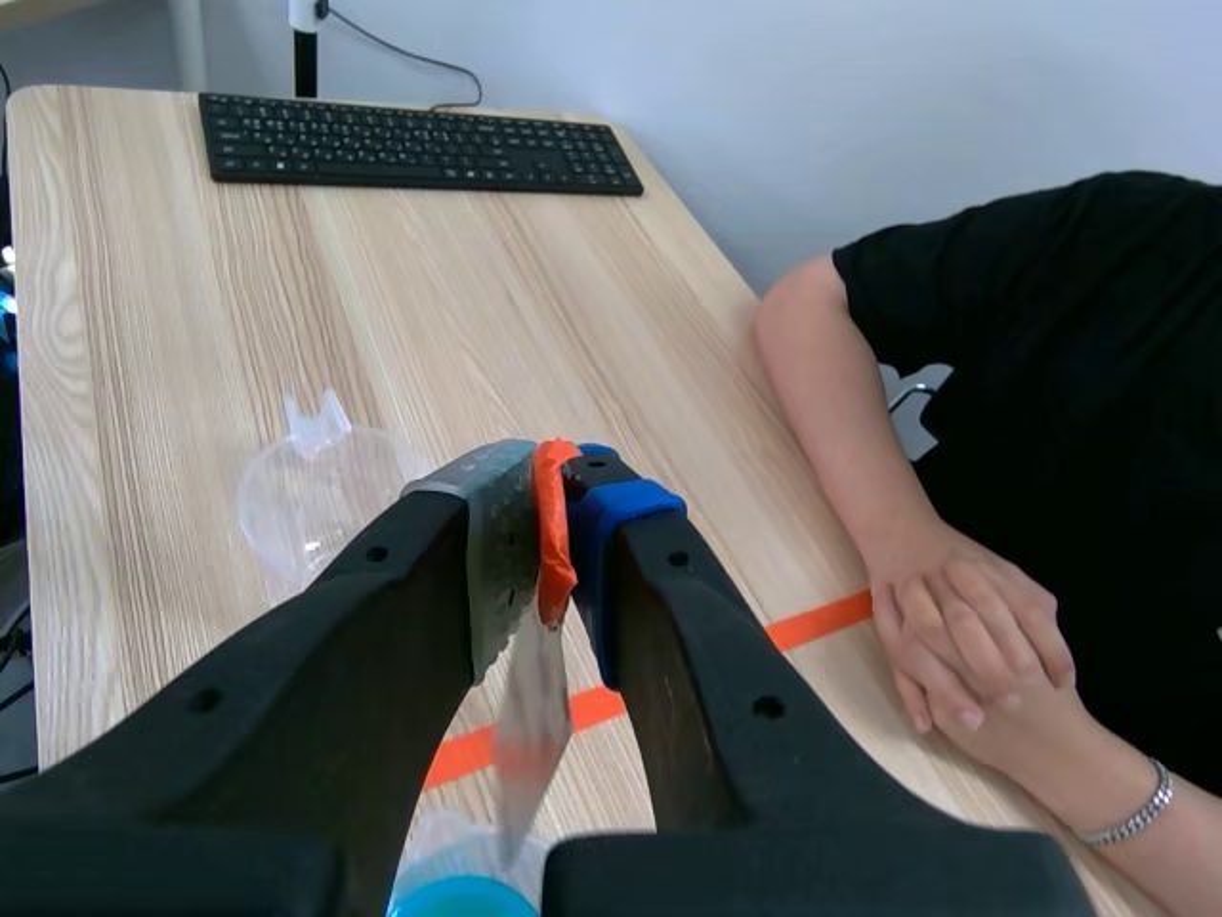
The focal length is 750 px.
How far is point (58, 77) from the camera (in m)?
0.929
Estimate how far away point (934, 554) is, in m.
0.494
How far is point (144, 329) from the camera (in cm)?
50.2
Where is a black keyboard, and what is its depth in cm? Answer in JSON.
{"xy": [260, 142], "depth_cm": 64.9}
